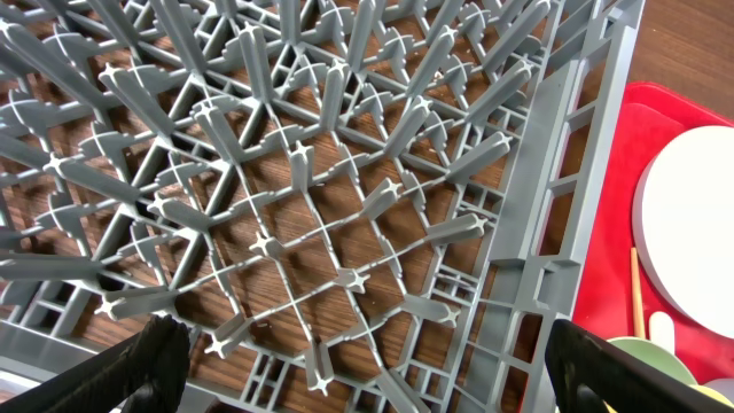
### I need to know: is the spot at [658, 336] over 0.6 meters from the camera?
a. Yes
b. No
b

